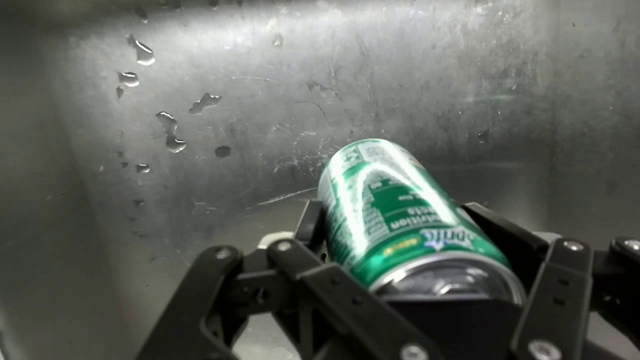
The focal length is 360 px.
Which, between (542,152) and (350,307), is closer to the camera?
(350,307)

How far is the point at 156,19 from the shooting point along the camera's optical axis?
0.266 m

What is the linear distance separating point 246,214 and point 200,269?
209mm

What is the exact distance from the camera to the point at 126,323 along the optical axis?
0.323 meters

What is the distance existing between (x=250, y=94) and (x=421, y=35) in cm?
13.7

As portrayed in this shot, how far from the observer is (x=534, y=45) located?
272 mm

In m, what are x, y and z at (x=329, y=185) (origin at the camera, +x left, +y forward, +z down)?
(-0.003, 0.165, 0.004)

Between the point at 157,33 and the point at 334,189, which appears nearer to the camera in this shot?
the point at 334,189

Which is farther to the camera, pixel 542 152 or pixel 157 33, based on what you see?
pixel 542 152

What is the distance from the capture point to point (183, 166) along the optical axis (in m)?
0.298

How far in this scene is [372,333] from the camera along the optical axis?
0.240ft

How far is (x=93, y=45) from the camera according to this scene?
0.269 m

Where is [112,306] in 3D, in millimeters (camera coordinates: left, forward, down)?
(179, 310, 111)

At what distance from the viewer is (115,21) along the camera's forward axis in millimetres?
265

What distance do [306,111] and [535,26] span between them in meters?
0.181

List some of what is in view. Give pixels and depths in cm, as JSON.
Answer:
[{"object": "green can", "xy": [394, 199], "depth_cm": 13.1}]

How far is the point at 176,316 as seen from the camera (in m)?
0.087

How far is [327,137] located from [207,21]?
0.124 meters
